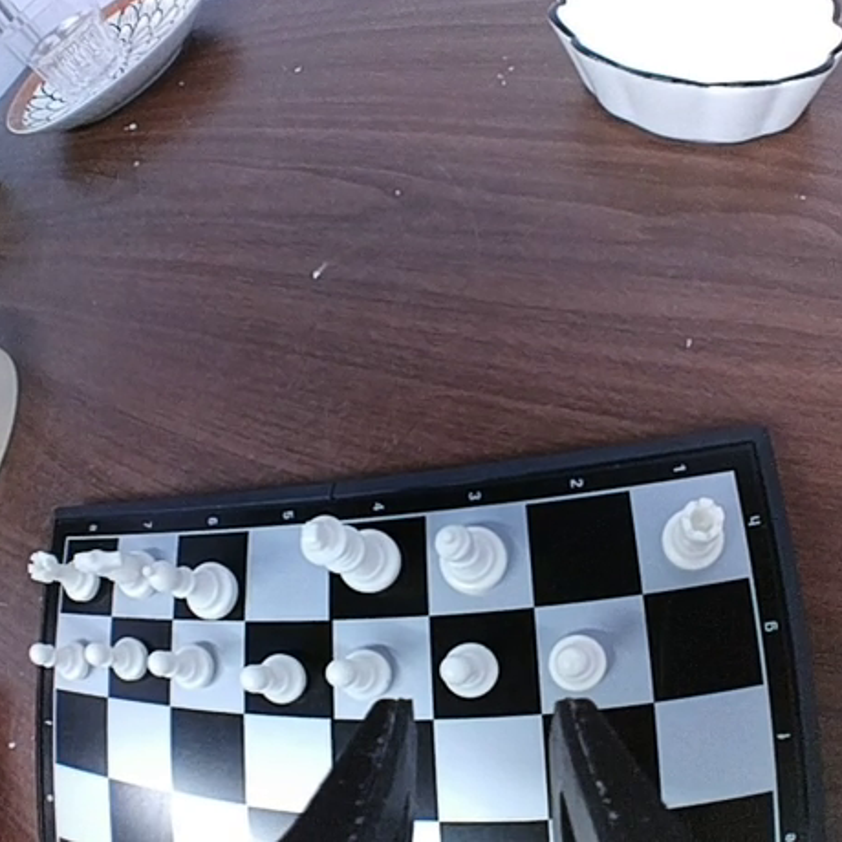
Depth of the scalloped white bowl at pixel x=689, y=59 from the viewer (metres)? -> 0.271 metres.
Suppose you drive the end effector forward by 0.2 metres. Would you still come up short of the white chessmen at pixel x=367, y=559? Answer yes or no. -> No.
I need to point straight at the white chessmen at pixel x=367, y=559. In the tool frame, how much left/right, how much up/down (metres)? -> Left 0.033 metres; down 0.026 metres.
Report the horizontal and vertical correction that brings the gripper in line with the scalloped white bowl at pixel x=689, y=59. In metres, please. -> Right 0.108 metres; up 0.136 metres.
